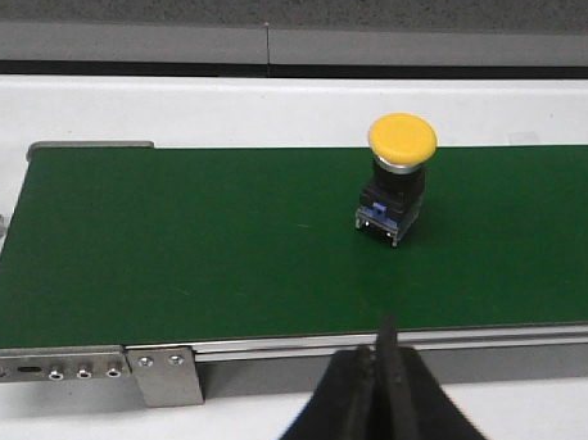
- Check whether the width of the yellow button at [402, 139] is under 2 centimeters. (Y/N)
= N
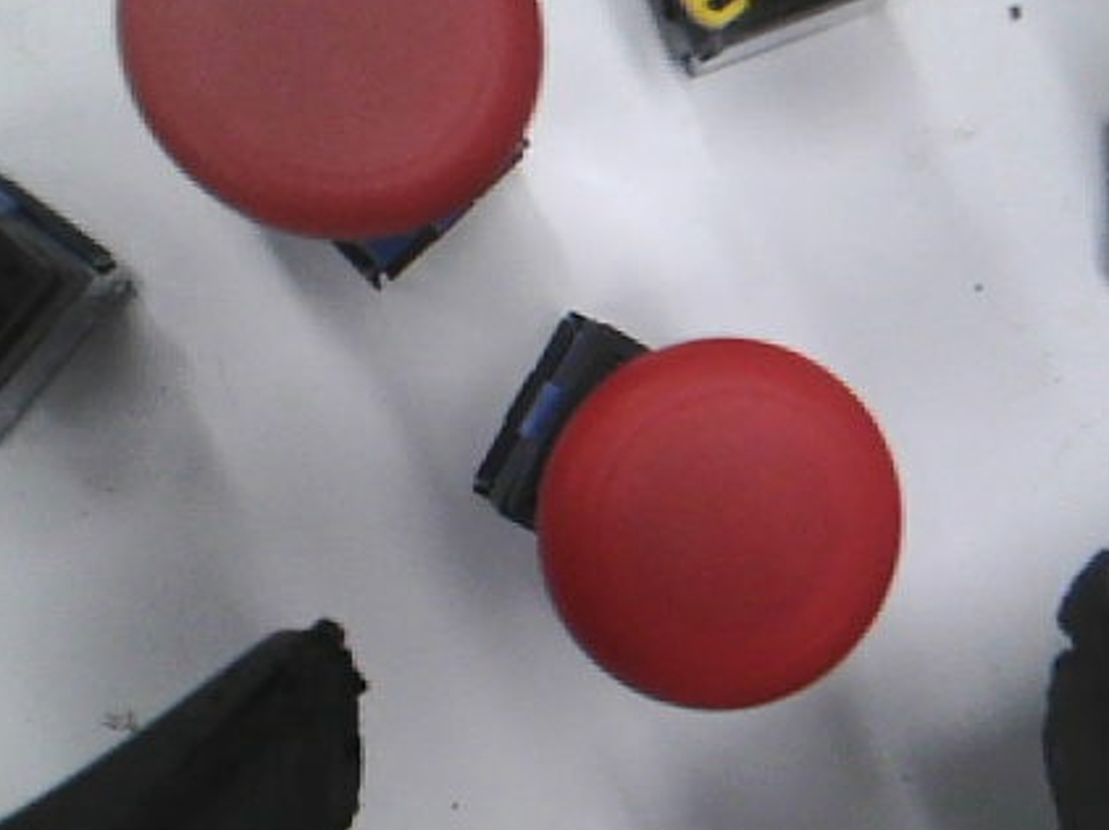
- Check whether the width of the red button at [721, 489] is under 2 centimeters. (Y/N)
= N
